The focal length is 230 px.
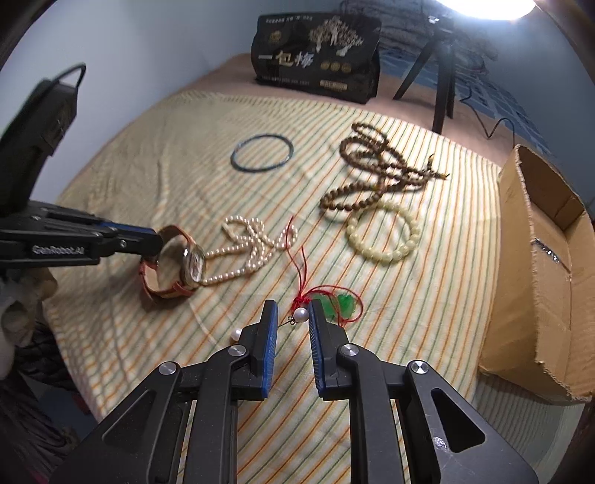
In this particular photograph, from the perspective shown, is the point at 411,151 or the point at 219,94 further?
the point at 219,94

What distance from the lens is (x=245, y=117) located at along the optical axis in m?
0.285

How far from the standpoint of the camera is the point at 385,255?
161 millimetres

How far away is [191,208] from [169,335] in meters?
0.120

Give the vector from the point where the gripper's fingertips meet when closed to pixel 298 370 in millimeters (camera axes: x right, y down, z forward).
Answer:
(2, 41, 1)

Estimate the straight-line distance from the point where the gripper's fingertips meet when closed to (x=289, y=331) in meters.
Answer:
0.024

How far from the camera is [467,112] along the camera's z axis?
1.022 feet

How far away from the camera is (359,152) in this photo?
225 millimetres

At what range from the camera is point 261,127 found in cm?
26.7

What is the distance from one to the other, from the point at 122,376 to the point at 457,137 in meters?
0.504

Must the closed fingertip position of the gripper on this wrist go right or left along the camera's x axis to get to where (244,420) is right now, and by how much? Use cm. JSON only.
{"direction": "left", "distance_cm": 3.2}

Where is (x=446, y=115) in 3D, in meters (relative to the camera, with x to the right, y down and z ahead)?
(0.285, -0.244, 0.300)

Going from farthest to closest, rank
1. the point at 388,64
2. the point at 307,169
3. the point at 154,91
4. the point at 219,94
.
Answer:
the point at 388,64 → the point at 154,91 → the point at 219,94 → the point at 307,169

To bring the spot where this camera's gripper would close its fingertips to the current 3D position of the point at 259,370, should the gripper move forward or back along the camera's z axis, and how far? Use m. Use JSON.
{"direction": "back", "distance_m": 0.059}

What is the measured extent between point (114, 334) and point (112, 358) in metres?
0.023

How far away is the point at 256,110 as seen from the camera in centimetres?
29.5

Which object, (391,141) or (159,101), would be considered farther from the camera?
(159,101)

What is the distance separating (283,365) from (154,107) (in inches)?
20.87

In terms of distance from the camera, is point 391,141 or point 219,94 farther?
point 219,94

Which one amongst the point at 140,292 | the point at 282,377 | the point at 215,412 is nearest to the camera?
the point at 215,412

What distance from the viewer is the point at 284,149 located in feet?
0.778

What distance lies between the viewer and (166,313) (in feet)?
0.507

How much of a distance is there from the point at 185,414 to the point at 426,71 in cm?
92.7

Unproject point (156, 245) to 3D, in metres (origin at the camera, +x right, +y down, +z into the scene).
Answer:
(-0.108, -0.002, 0.159)

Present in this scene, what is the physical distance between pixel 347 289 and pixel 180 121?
356 millimetres

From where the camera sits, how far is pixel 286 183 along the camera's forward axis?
20.9 centimetres

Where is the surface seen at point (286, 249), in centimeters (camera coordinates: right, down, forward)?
(-0.5, 0.1, 17.3)
